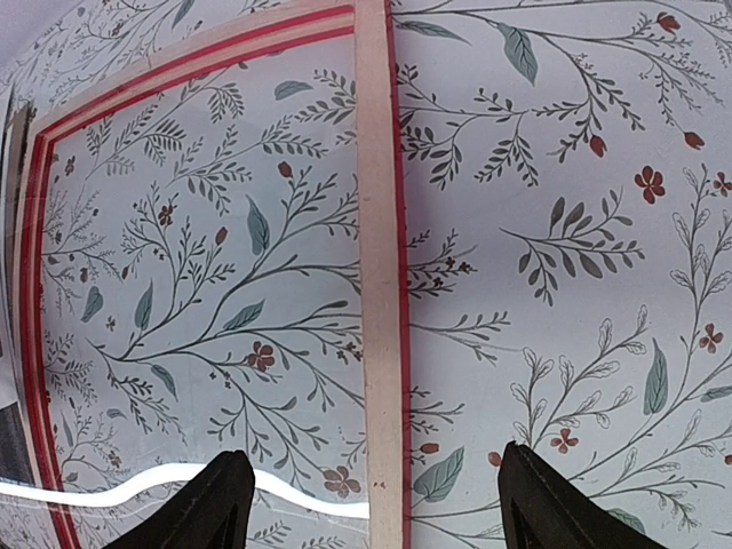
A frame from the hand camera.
Camera distance of point (424, 135)? Tell me briefly.
The z-distance from the camera to point (424, 135) is 17.5 cm.

Camera distance of point (228, 159)? Tell me briefly.
The z-distance from the camera to point (228, 159) is 20.4 cm.

Camera distance of point (302, 52)? Tell me briefly.
The z-distance from the camera to point (302, 52) is 19.6 cm.

Camera distance of point (443, 327)? Tell me briefly.
The z-distance from the camera to point (443, 327) is 16.8 cm.

